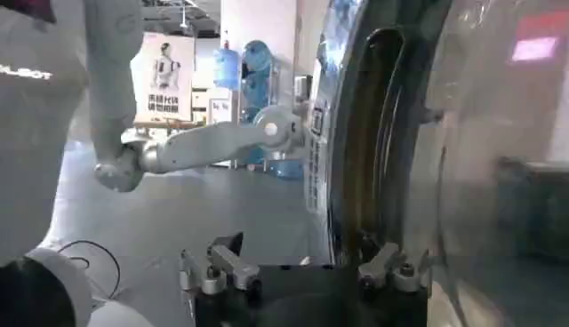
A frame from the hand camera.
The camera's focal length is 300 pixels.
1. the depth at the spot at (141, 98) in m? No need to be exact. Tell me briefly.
Depth: 1.4 m.
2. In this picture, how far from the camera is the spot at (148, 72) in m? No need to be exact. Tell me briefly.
It's 1.4 m away.
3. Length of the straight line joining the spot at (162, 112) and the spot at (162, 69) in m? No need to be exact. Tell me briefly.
I get 0.2 m.
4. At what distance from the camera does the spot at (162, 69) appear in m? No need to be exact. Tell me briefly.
Its depth is about 1.4 m.
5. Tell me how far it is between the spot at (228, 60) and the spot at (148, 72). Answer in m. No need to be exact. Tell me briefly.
That's roughly 0.4 m.
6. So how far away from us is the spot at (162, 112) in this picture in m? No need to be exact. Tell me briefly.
Somewhere near 1.4 m.
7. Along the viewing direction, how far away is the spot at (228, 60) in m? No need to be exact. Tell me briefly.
The depth is 1.4 m.
